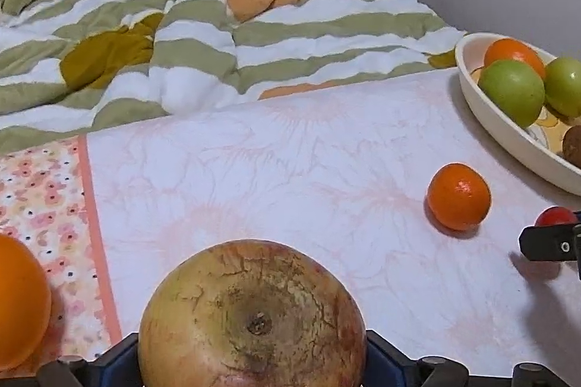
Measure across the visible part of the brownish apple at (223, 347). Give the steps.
Real size: about 6.7 cm
Endpoints: (138, 347), (365, 347)
Size in the image = 365 - 138 = 227 px
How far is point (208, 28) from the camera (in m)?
0.626
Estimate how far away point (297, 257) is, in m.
0.137
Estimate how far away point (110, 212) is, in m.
0.222
